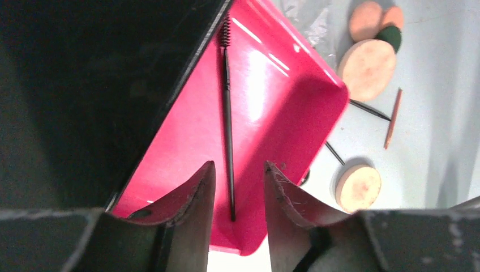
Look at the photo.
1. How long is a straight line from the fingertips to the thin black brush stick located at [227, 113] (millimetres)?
Estimated at 58 millimetres.
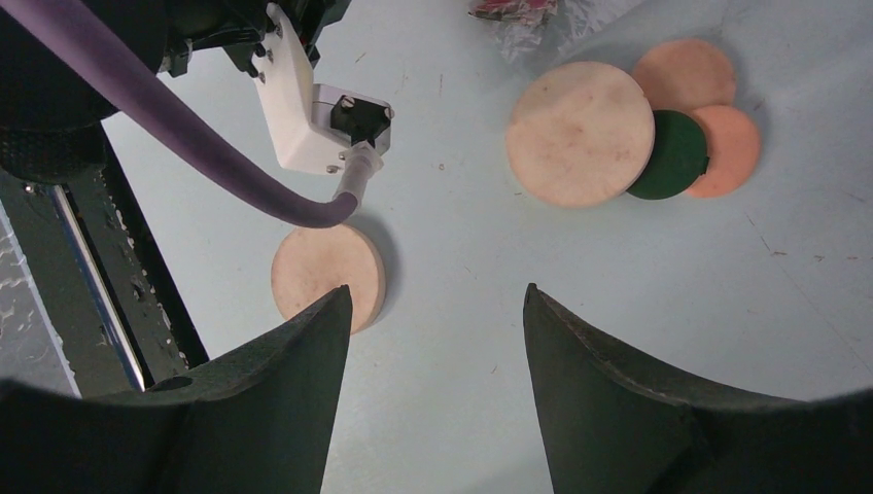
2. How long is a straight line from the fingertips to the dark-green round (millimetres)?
Estimated at 184 millimetres.
